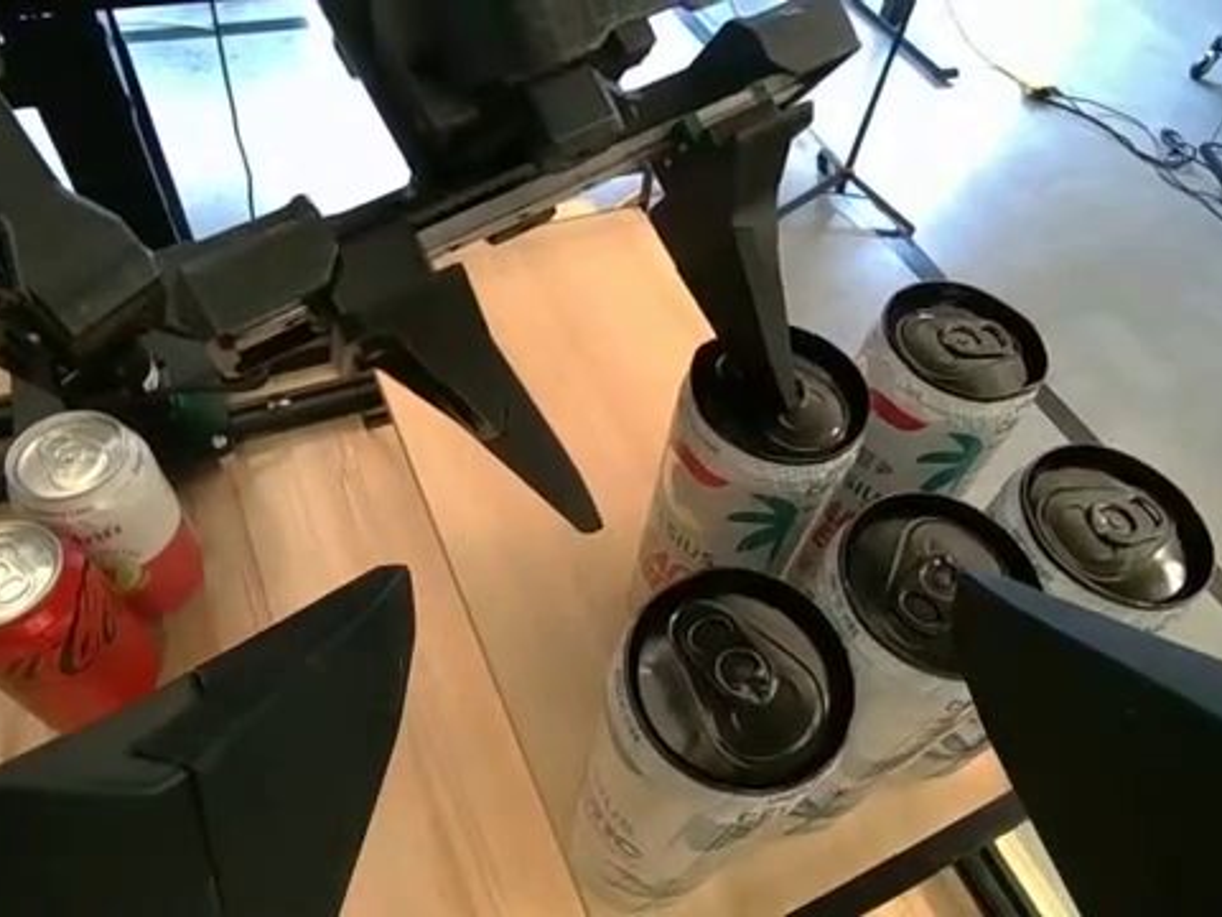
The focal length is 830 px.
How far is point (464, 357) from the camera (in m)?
0.188
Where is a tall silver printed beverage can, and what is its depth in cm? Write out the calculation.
Location: (731, 678)
Edges: (606, 697), (800, 793)
Size in pixels = sqrt((800 - 606)**2 + (793 - 697)**2) = 216 px
Real size ~ 4.6 cm
Distance from the camera = focal length * real size / size in pixels = 830 * 4.6 / 216 = 17.7 cm
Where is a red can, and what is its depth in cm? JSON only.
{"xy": [31, 620], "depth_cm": 36.1}
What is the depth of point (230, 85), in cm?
221.8
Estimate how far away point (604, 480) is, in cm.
40.6
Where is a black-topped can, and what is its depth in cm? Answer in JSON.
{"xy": [1106, 523], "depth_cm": 22.7}
